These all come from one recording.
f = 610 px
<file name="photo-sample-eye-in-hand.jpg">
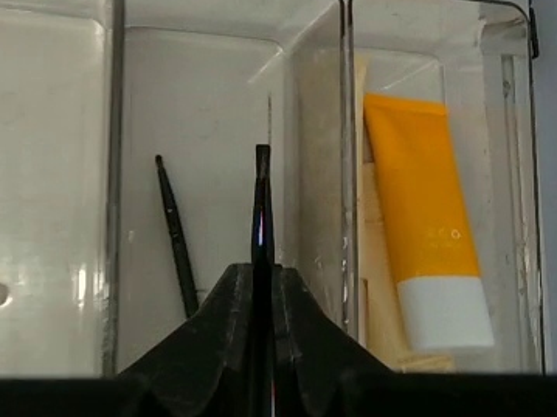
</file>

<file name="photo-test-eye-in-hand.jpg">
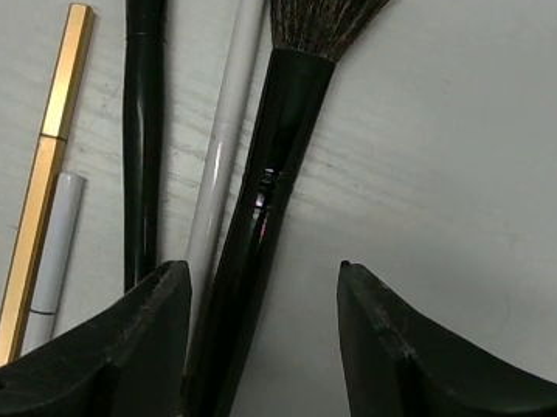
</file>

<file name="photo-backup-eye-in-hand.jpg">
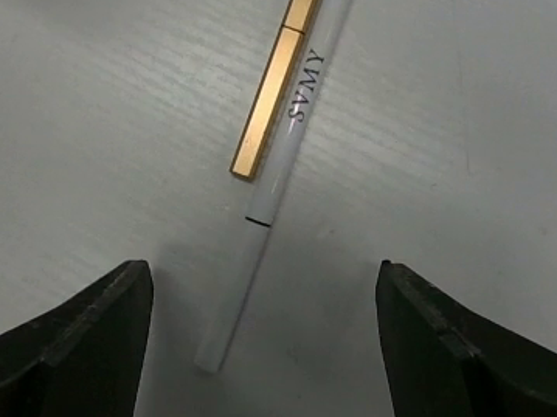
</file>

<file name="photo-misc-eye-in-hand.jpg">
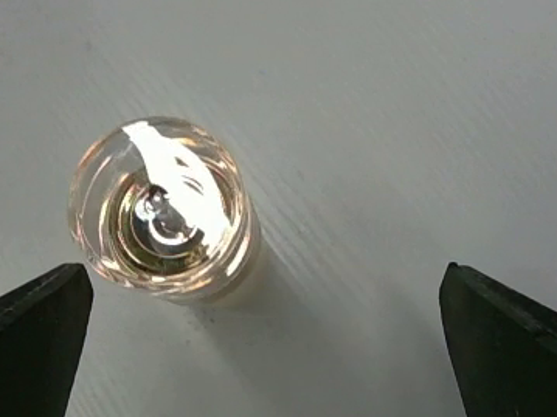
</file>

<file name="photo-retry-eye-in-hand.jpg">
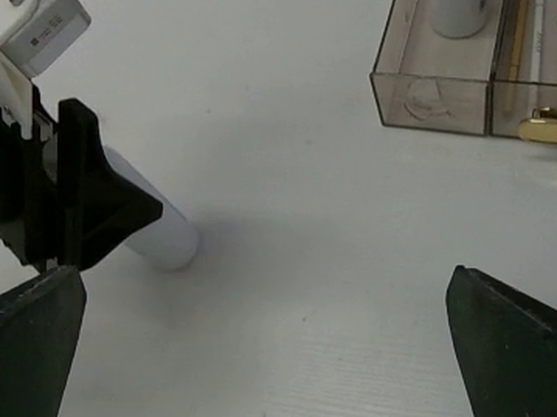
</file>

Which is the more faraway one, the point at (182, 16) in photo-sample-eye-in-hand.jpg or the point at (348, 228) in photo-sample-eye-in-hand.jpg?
point at (182, 16) in photo-sample-eye-in-hand.jpg
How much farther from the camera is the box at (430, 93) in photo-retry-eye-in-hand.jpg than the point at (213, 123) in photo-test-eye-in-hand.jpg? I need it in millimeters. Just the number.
240
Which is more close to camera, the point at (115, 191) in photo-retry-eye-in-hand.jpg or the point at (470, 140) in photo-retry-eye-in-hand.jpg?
point at (115, 191) in photo-retry-eye-in-hand.jpg
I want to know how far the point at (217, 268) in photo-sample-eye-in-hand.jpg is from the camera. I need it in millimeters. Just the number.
256
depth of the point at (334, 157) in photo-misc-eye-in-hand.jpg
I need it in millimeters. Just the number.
239
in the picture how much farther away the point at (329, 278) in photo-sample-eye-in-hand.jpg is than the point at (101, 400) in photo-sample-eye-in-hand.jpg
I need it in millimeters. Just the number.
188
